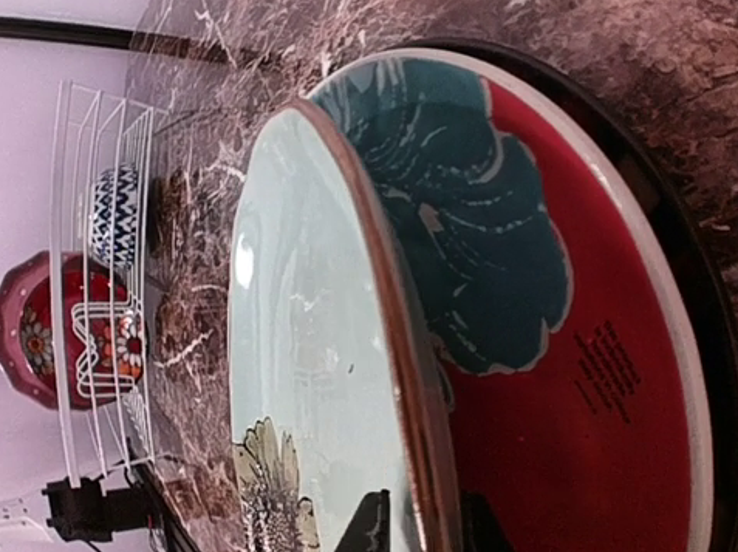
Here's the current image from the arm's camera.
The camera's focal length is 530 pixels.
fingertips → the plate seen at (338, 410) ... 72 mm
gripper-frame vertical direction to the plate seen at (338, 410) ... down
